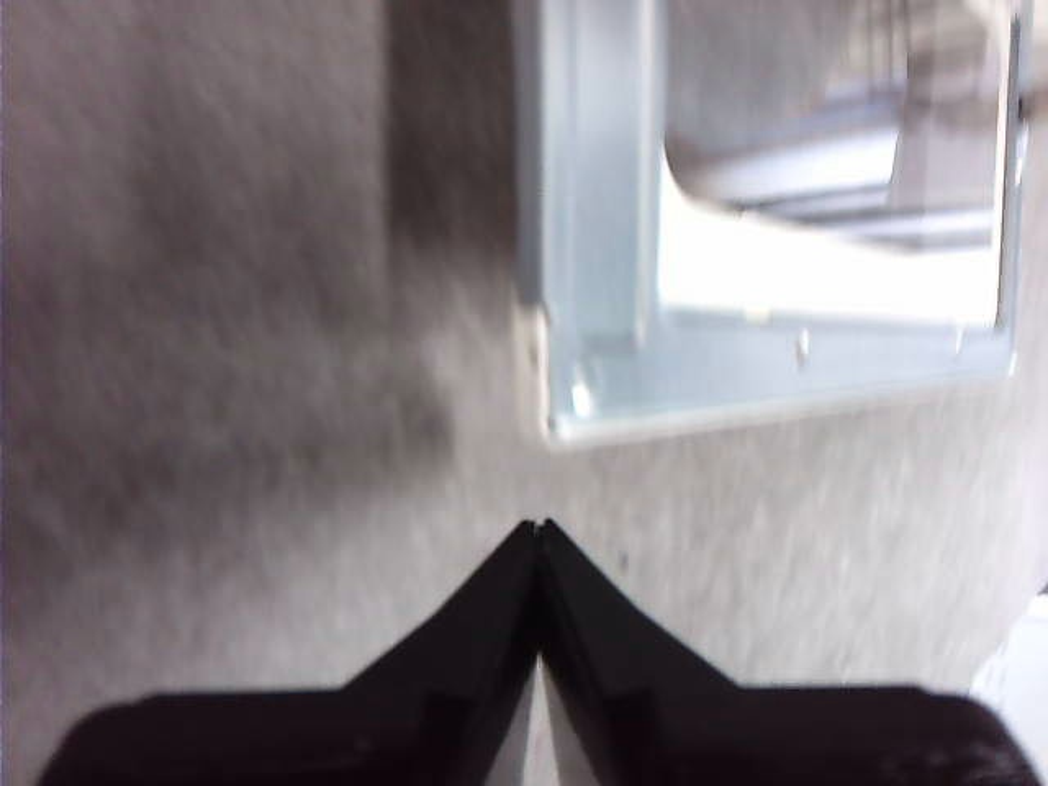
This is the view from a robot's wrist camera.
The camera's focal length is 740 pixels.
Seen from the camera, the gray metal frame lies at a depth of 4.8 inches.
